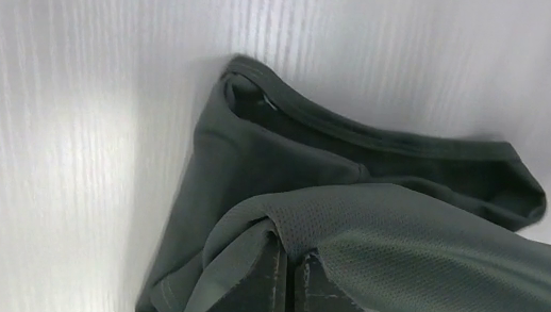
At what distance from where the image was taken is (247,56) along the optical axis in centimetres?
20.6

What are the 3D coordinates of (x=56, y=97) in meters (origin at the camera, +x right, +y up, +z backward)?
(-0.087, 0.023, -0.187)

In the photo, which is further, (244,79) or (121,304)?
(121,304)

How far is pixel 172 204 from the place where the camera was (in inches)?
8.90

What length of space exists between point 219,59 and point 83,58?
0.177 feet

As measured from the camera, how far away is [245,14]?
0.648ft

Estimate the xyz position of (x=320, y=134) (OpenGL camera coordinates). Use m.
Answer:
(0.023, 0.010, -0.230)

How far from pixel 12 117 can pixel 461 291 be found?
18.8 centimetres

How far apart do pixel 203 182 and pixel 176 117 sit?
33 mm

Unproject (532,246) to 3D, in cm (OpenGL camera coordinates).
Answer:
(10.6, -3.7, -18.3)

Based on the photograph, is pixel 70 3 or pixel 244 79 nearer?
pixel 70 3

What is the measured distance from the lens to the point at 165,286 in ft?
0.777

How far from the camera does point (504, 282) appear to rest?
17.7 centimetres

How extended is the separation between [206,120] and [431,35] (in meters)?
0.120

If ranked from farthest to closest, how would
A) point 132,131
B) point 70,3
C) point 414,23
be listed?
point 414,23, point 132,131, point 70,3

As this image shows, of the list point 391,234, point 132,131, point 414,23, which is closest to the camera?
point 391,234

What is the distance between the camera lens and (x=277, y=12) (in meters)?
0.202

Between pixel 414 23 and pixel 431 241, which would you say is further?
pixel 414 23

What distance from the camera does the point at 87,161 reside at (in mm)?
203

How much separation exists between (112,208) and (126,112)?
0.158 feet

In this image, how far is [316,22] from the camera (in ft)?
0.687

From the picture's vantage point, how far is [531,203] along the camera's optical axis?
0.916 ft

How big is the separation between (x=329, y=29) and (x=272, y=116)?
4.7 cm
